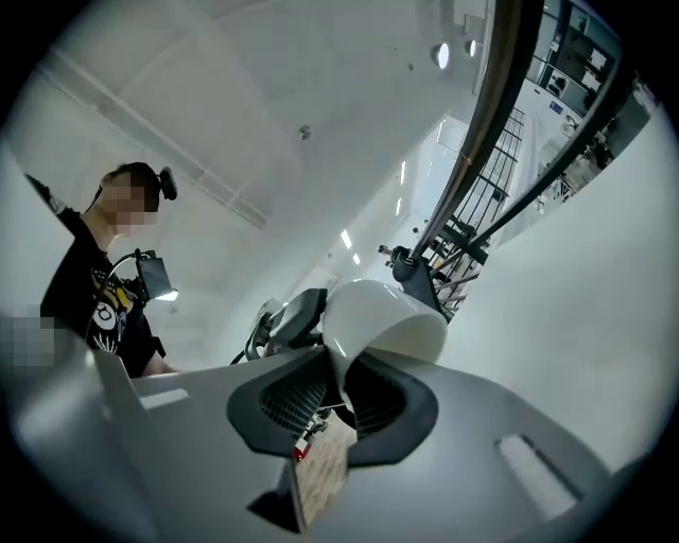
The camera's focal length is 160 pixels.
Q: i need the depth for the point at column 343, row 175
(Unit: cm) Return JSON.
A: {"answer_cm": 269.0}
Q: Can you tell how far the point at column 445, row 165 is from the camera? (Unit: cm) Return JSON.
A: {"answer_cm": 419.1}
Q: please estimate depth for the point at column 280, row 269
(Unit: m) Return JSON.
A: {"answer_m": 2.755}
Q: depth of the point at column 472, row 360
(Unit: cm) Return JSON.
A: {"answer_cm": 21.3}
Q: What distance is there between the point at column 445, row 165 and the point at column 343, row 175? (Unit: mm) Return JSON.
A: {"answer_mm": 4131}
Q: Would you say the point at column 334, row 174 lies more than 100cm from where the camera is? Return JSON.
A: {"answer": true}
